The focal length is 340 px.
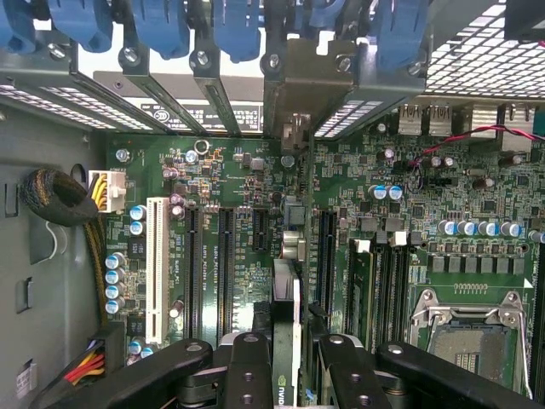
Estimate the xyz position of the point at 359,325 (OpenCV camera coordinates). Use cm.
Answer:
(5.6, 7.4, 21.3)

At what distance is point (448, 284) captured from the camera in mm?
213

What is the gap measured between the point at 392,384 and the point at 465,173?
0.531 feet

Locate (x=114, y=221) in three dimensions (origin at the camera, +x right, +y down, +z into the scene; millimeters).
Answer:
(-96, 8, 203)

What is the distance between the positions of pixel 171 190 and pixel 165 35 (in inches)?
5.12

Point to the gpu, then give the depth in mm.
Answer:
(287, 319), 133 mm

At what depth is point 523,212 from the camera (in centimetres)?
21.2

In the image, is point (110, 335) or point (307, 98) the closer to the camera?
point (307, 98)

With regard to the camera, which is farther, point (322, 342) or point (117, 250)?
point (117, 250)

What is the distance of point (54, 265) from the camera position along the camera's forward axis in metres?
0.167

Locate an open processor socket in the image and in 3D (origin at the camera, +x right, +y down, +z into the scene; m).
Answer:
[468,327], at (0.127, 0.077, 0.214)

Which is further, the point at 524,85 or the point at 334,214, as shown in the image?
the point at 334,214

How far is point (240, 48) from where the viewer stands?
8.8cm

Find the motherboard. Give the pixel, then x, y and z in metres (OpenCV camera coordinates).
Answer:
(409, 196), at (0.086, -0.008, 0.209)

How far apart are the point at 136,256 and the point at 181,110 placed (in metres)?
0.101

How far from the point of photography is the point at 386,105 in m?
0.116

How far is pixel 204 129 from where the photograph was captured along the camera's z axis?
0.193 meters

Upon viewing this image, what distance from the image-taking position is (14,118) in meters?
0.137

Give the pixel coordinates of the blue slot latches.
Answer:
(239,25)

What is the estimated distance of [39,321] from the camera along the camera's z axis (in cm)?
15.8
